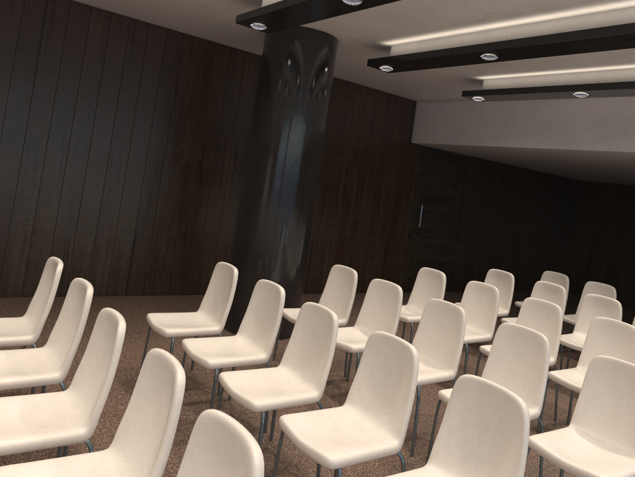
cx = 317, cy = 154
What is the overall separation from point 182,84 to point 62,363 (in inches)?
165

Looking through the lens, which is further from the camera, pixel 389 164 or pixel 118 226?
pixel 389 164

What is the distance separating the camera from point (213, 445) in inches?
65.0

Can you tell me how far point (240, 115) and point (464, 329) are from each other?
13.8ft

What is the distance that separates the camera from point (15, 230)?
557cm

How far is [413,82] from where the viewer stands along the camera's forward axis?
296 inches

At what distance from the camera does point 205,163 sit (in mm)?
6787

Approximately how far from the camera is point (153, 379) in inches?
83.6

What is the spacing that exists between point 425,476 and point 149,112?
5055 millimetres

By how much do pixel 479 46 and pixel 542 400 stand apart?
2786 millimetres

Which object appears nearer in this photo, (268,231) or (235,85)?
(268,231)

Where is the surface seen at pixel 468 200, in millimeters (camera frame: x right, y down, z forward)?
(2749, 845, 9895)

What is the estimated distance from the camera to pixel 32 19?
557cm

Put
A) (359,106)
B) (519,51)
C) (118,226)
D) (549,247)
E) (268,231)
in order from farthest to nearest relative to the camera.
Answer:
1. (549,247)
2. (359,106)
3. (118,226)
4. (268,231)
5. (519,51)

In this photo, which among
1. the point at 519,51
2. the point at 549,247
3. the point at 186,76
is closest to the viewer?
the point at 519,51

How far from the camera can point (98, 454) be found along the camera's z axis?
210 centimetres

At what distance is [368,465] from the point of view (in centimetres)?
324

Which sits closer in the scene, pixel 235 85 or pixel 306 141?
pixel 306 141

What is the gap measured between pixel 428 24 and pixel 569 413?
341 cm

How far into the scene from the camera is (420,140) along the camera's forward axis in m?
8.78

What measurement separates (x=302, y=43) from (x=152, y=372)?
3946mm

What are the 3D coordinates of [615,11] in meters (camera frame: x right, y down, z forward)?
(2.14, -1.03, 3.91)

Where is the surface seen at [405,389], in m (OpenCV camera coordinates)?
(0.43, 1.14, 2.65)
